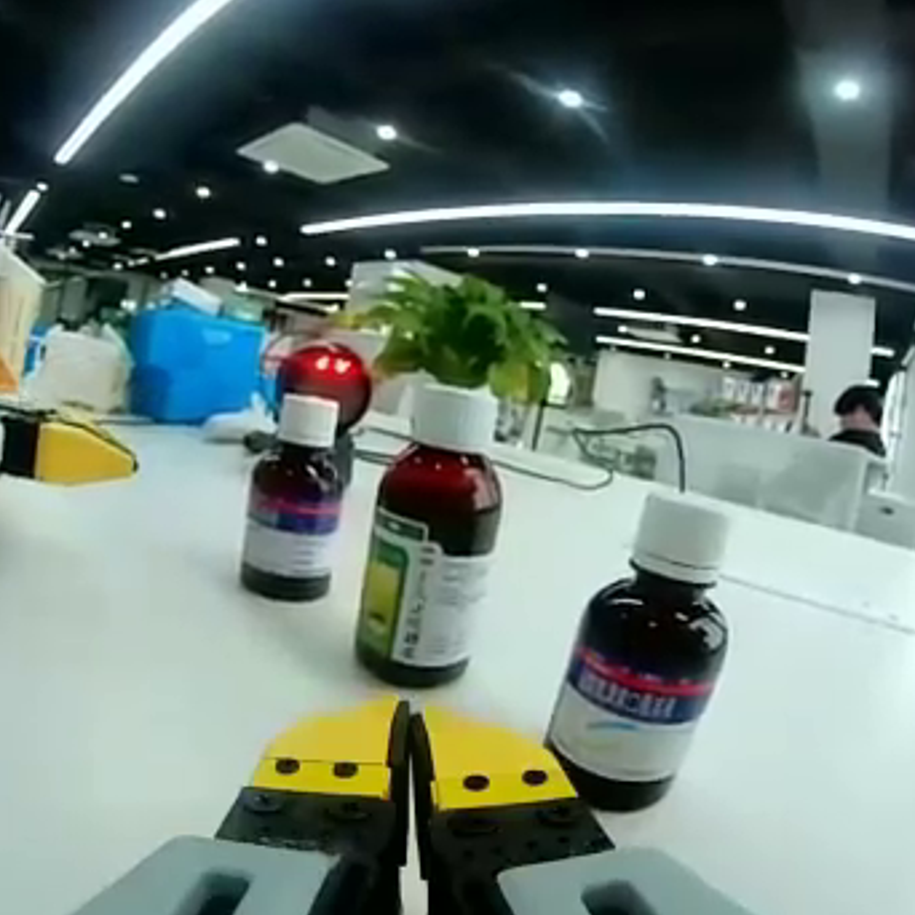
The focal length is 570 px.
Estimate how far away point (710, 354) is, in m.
4.764
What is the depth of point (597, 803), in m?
0.142
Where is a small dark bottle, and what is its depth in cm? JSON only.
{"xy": [298, 504], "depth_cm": 26.1}
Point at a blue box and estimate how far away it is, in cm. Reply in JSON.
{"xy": [188, 365], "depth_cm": 70.4}
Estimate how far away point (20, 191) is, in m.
4.572
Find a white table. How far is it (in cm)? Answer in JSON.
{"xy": [30, 686], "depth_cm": 14.3}
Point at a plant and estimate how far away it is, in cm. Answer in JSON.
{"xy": [461, 330], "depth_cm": 92.2}
